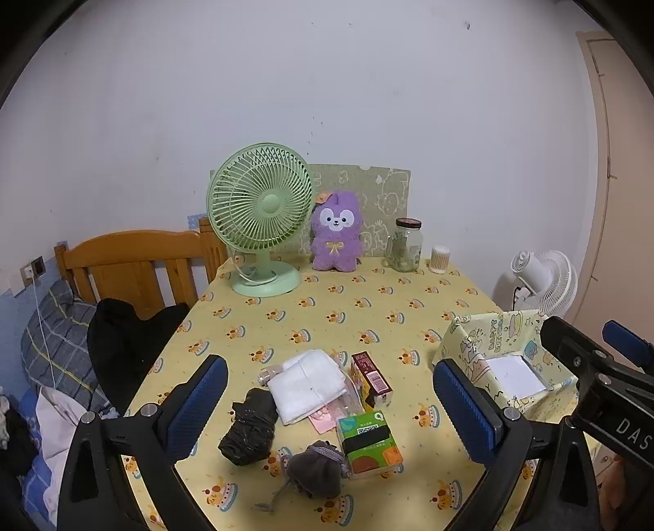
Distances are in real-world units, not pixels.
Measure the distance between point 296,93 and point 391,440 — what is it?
78.8 centimetres

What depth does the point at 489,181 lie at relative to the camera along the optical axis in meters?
0.674

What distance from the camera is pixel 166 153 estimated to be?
0.584 meters

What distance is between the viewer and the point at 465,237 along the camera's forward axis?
2.504 feet

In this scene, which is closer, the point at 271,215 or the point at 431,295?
the point at 271,215

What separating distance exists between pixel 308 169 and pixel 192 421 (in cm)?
48.1

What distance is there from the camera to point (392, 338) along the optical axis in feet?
1.388

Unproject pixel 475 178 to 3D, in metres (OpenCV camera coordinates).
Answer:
(0.479, -0.352, 0.672)

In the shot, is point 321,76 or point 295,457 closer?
point 295,457

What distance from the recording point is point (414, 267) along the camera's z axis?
2.244 ft

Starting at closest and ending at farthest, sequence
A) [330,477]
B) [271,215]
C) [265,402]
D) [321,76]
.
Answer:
[330,477], [265,402], [271,215], [321,76]

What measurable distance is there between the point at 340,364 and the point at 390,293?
26.2cm

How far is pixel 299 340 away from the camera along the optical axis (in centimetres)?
42.0

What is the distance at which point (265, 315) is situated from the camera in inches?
19.00

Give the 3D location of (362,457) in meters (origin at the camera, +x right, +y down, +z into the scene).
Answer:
(0.033, 0.173, 0.208)

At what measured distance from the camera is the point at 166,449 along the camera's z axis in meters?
0.050

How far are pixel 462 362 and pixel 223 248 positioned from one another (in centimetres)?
70.7

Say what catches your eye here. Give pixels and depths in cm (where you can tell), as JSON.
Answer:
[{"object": "glass jar", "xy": [404, 246]}, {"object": "green tissue pack", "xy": [368, 443], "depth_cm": 22.3}, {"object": "green desk fan", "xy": [260, 215], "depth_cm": 42.7}, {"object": "small red-and-yellow carton", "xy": [372, 378], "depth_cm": 27.7}, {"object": "small white container", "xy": [440, 259], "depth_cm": 66.8}, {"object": "folded white cloth", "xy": [307, 384], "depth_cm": 28.2}]
